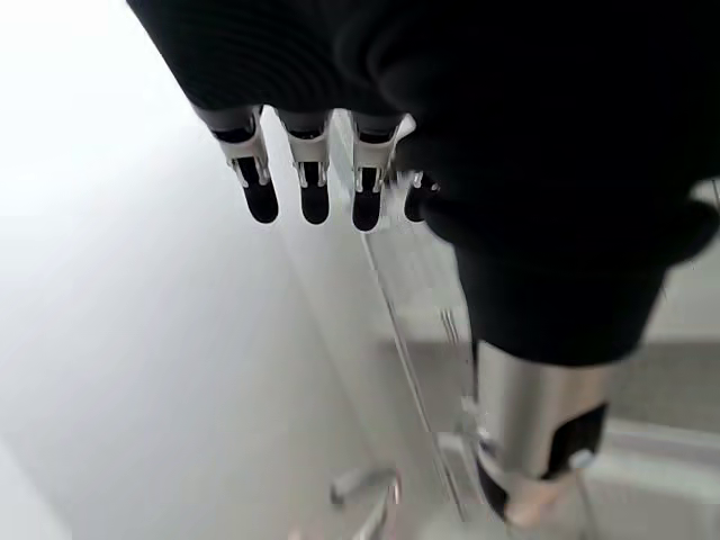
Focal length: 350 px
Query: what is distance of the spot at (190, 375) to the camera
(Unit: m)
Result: ~0.927 meters
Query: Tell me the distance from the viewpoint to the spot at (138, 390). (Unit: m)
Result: ~0.863 meters
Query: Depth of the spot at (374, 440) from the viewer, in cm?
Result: ~122.1 centimeters
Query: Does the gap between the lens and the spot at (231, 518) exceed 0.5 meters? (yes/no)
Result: yes
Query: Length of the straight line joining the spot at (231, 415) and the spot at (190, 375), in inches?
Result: ~6.3 inches
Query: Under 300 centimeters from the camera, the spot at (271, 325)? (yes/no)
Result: yes
